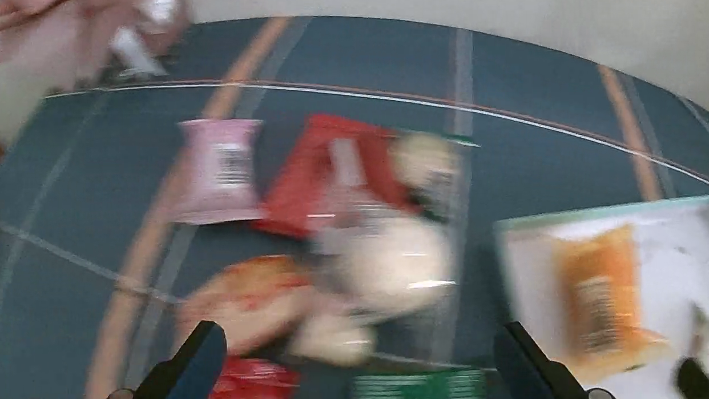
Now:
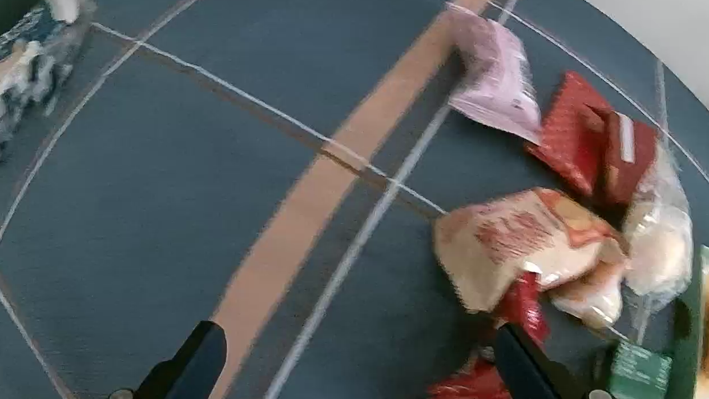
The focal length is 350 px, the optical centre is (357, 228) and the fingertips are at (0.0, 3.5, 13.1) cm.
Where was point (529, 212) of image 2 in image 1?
[210, 294]
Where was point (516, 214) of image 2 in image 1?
[200, 299]
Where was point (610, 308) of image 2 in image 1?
[342, 349]
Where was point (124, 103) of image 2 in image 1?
[23, 284]
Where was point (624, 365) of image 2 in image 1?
out of view
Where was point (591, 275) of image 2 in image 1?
[300, 325]
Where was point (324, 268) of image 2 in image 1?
[123, 367]
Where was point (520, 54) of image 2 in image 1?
[231, 141]
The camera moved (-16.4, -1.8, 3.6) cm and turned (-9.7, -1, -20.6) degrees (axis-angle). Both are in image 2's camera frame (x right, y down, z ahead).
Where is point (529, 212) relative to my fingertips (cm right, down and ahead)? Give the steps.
Match in image 1: (210, 294)
Lens distortion: too large to triangulate
Depth ≈ 15.2 cm
Right of the camera ≈ 8.2 cm
Down from the camera ≈ -0.8 cm
From the fingertips = (right, down, depth) - fingertips = (8.2, -0.8, 15.2) - (0.0, 3.5, 13.1) = (8.2, -4.3, 2.1) cm
Between the fingers? no
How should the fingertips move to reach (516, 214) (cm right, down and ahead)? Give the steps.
Match in image 1: (200, 299)
Lens distortion: too large to triangulate
Depth ≈ 15.2 cm
Right of the camera ≈ 7.5 cm
Down from the camera ≈ -0.7 cm
From the fingertips = (right, down, depth) - fingertips = (7.5, -0.7, 15.2) - (0.0, 3.5, 13.1) = (7.5, -4.2, 2.1) cm
Between the fingers? no
